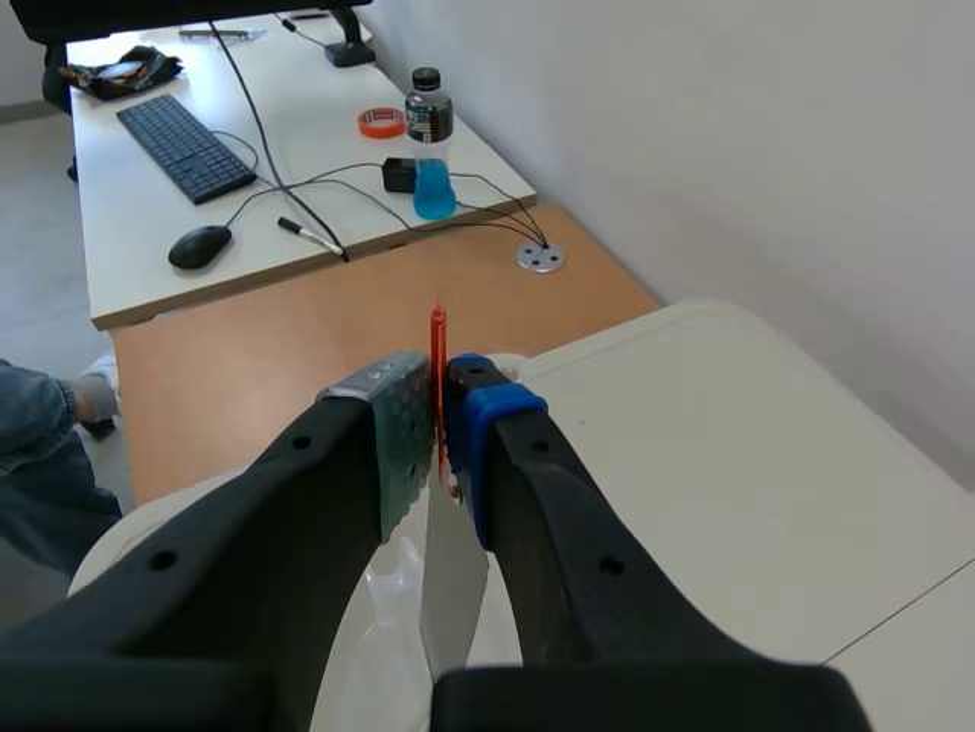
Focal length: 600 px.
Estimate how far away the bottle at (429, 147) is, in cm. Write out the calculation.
Physical span ≈ 22.5 cm
Edge pixels: (426, 67), (433, 218)
Span in the image = √((433 − 426)² + (218 − 67)²) = 151 px
Depth = focal length × physical span ÷ span in the image = 600 × 22.5 ÷ 151 = 89.4 cm
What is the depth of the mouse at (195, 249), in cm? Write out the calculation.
Physical span ≈ 8.8 cm
Edge pixels: (178, 267), (219, 226)
Span in the image = √((219 − 178)² + (267 − 226)²) = 58 px
Depth = focal length × physical span ÷ span in the image = 600 × 8.8 ÷ 58 = 91.0 cm
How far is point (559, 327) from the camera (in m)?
0.821
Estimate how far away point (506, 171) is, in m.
1.059
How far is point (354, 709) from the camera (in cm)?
30.5
